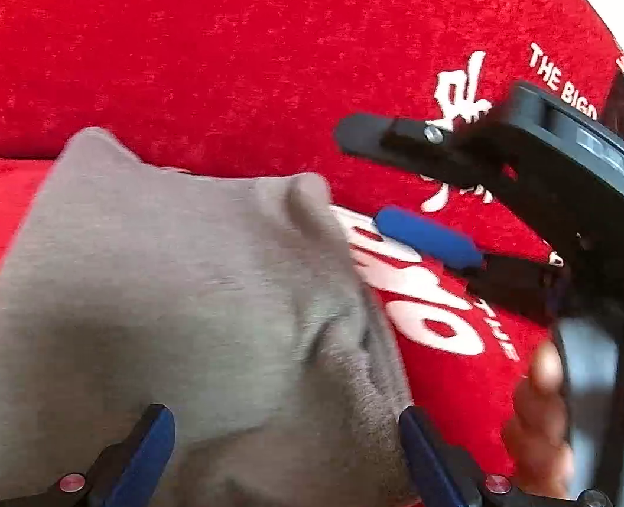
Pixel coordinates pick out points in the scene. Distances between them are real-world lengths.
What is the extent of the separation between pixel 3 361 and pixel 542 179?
18.8 cm

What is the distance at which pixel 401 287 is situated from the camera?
1.151 feet

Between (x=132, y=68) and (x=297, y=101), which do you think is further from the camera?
(x=297, y=101)

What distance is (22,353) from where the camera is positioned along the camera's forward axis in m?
0.106

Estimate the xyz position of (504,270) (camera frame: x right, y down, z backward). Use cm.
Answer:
(9.2, 0.5, -15.7)

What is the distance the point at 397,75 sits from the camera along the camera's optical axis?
0.305 m

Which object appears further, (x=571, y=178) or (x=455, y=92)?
(x=455, y=92)

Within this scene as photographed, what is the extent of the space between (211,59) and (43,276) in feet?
0.671

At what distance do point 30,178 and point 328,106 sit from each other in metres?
0.265

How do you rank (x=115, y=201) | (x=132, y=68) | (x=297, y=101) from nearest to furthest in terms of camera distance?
(x=115, y=201)
(x=132, y=68)
(x=297, y=101)

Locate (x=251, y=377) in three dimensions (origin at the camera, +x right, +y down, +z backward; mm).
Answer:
(-26, 53, -149)

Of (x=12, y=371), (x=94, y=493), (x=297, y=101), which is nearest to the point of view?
(x=94, y=493)

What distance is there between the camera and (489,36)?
0.313m

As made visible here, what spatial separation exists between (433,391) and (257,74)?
0.282 meters

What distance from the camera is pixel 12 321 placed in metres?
0.113

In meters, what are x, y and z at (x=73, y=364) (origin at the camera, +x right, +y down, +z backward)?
(-0.094, 0.040, -0.117)

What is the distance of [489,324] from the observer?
39.9 cm

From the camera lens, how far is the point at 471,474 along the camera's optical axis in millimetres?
70

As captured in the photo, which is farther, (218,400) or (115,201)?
(115,201)

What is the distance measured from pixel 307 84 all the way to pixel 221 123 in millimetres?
79

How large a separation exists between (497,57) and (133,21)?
0.356 m

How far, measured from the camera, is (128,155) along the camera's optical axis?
0.237 meters

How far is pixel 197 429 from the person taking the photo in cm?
12.9
